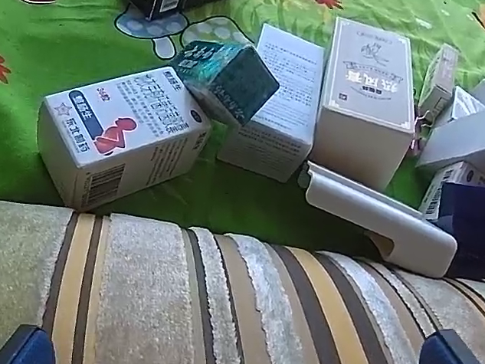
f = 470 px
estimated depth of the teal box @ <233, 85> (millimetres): 203
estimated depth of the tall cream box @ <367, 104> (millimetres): 238
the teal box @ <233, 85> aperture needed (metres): 0.035
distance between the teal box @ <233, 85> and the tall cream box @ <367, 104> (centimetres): 7.8
